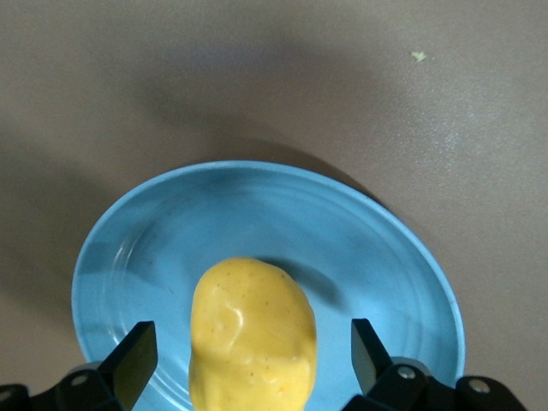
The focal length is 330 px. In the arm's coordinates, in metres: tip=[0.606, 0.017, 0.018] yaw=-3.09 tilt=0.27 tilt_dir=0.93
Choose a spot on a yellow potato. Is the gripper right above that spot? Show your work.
Yellow potato: at (252, 320)
Spot straight below the gripper: (254, 327)
Gap right in the picture ~ 0.005 m
Gap up in the picture ~ 0.023 m
Picture right, in the arm's axes = (cos(yaw), sin(yaw)) = (cos(-3.09), sin(-3.09)) = (-0.999, -0.052)
Picture up, in the arm's axes = (-sin(yaw), cos(yaw)) = (0.052, -0.999)
Move = gap right * picture right + gap up * picture up = 0.005 * (-0.999, -0.052) + 0.023 * (0.052, -0.999) = (-0.004, -0.023) m
Target = tip + move = (0.606, 0.017) + (-0.004, -0.023) = (0.602, -0.006) m
Length of the move = sqrt((-0.004)**2 + (-0.023)**2) = 0.023 m
Lined up (within 0.02 m)? 0.023 >= 0.02, so no
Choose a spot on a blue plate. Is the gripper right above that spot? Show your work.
Blue plate: at (358, 263)
Spot straight below the gripper: (254, 327)
Gap right in the picture ~ 0.050 m
Gap up in the picture ~ 0.031 m
Picture right, in the arm's axes = (cos(yaw), sin(yaw)) = (cos(-3.09), sin(-3.09)) = (-0.999, -0.052)
Picture up, in the arm's axes = (-sin(yaw), cos(yaw)) = (0.052, -0.999)
Move = gap right * picture right + gap up * picture up = 0.050 * (-0.999, -0.052) + 0.031 * (0.052, -0.999) = (-0.048, -0.034) m
Target = tip + move = (0.606, 0.017) + (-0.048, -0.034) = (0.558, -0.017) m
Length of the move = sqrt((-0.048)**2 + (-0.034)**2) = 0.059 m
Lined up (within 0.02 m)? 0.059 >= 0.02, so no
